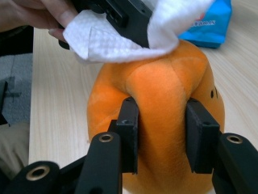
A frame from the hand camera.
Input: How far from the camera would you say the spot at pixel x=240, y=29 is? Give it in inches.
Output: Depth: 13.1 inches.
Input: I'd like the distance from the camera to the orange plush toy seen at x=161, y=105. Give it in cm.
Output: That's 8.2 centimetres.
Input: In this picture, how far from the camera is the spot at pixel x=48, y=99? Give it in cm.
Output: Somewhere near 27.0 centimetres.
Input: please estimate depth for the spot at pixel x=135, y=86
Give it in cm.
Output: I'd say 8.8 centimetres.
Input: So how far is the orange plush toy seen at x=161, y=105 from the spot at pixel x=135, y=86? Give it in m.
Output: That's roughly 0.017 metres.
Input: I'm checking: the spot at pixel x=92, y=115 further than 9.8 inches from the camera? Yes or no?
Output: no
